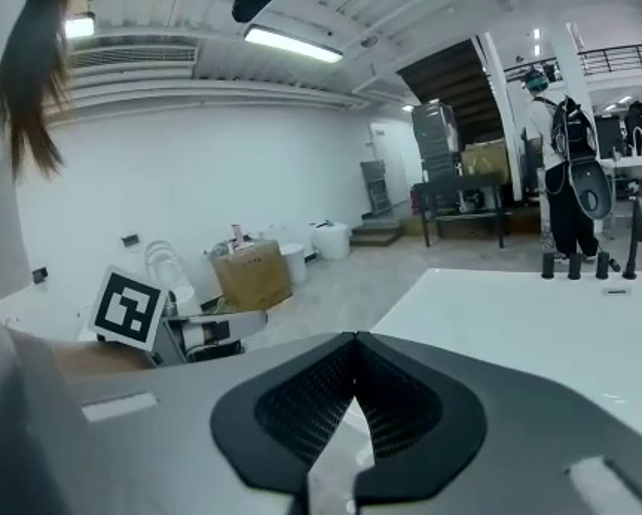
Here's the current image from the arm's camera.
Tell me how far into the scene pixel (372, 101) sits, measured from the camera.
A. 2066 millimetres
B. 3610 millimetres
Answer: B
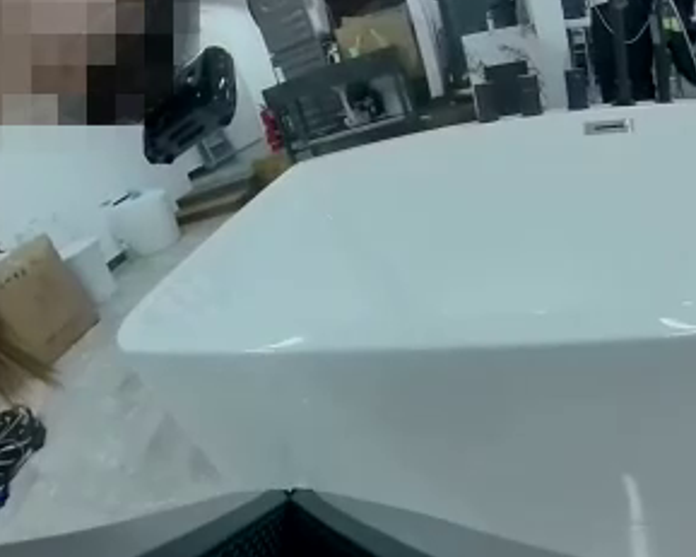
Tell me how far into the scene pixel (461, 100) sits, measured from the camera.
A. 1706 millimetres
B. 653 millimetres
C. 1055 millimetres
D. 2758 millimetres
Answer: D
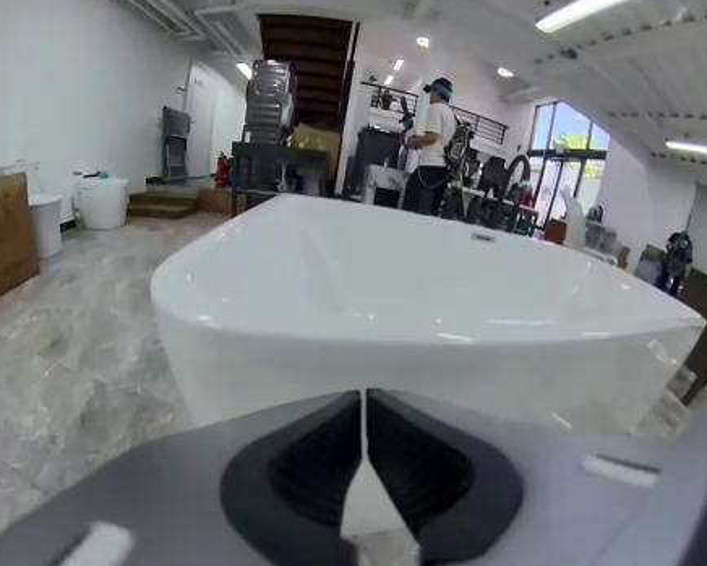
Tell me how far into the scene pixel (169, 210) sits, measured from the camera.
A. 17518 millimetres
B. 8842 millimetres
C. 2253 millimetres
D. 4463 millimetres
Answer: C
